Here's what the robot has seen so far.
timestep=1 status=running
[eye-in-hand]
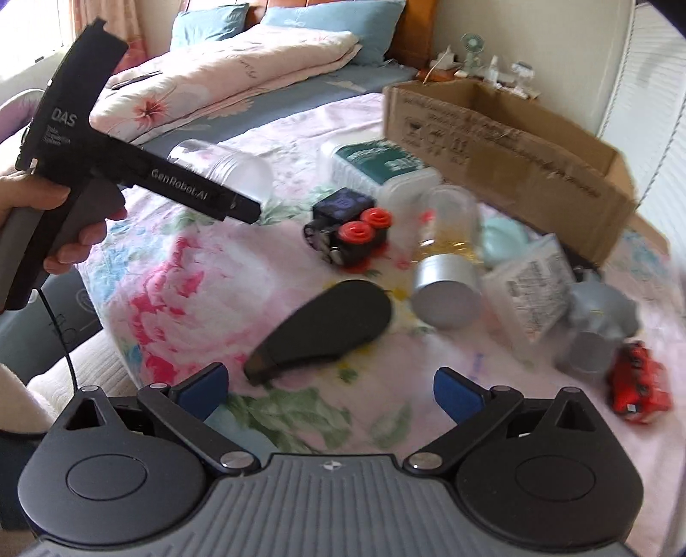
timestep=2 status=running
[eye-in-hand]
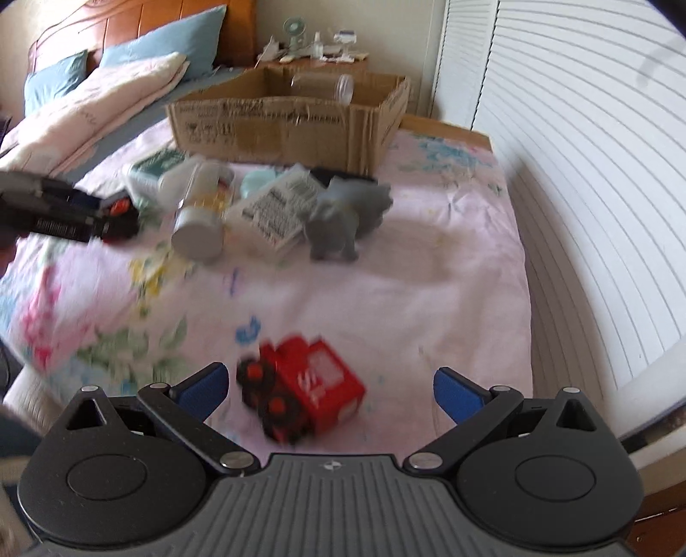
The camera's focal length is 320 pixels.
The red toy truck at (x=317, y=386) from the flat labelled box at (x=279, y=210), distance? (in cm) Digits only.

15.3

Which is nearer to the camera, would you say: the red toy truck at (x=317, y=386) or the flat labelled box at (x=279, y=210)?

red toy truck

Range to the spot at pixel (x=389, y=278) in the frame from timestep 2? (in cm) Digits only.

22.3

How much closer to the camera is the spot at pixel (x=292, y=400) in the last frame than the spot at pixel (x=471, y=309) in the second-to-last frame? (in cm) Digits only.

3.2

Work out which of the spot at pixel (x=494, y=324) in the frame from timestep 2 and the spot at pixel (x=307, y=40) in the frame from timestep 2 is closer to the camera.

spot at pixel (x=494, y=324) in the frame from timestep 2

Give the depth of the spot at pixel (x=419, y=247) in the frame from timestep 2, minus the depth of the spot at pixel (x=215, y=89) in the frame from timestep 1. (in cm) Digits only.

-37.1

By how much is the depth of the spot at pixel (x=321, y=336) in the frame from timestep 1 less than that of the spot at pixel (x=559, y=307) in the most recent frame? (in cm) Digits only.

19.6

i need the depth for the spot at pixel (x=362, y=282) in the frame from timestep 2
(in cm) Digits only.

22.0

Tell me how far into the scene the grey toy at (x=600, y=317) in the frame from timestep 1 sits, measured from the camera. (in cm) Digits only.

12.9

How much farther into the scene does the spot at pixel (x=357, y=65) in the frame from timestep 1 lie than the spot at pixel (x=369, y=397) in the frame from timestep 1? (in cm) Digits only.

81.7

